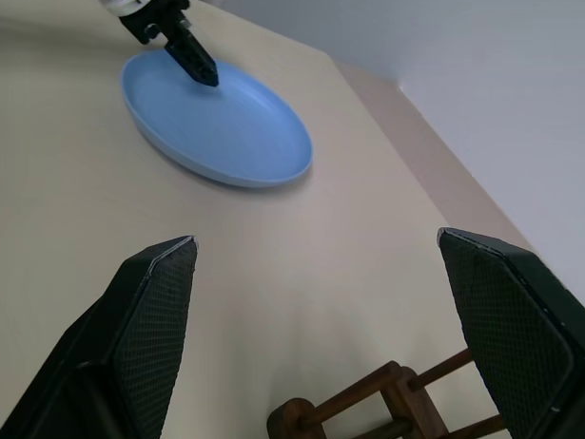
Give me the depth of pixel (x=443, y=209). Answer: Approx. 53.6 cm
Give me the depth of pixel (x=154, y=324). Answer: Approx. 7.1 cm
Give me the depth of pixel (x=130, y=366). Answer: Approx. 6.1 cm
